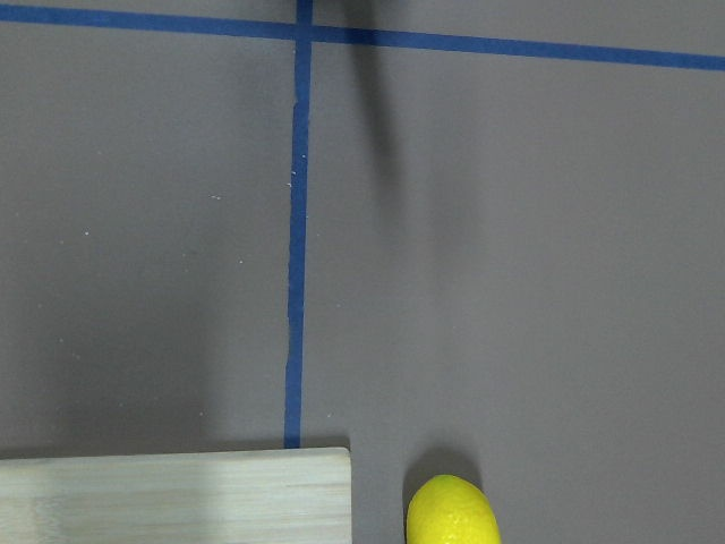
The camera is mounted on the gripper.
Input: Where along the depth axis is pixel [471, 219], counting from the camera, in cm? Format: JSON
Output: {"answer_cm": 33.6}
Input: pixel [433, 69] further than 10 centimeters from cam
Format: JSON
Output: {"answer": true}
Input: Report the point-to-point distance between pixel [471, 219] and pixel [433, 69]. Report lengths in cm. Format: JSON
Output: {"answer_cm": 9.8}
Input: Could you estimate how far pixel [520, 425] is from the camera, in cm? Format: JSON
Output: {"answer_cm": 34.0}
